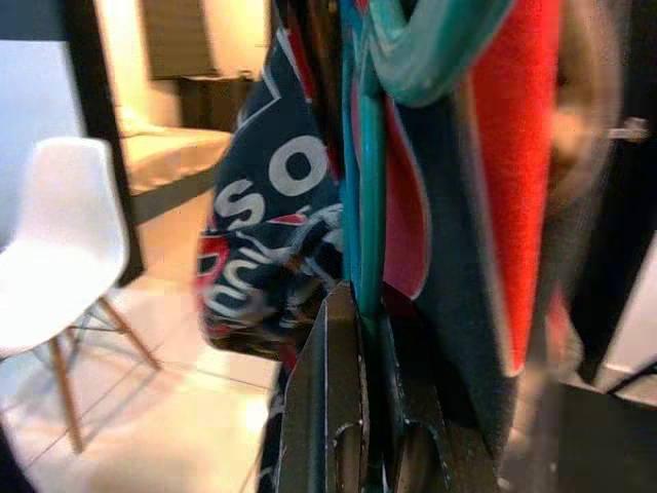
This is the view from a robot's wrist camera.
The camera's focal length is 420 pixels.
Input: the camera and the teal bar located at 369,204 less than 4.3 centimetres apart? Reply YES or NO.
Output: NO
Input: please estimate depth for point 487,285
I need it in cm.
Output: 6.8
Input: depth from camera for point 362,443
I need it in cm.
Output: 6.5
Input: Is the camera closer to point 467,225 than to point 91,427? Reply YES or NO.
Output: YES
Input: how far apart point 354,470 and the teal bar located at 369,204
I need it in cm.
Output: 4.6
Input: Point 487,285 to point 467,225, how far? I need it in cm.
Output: 1.1
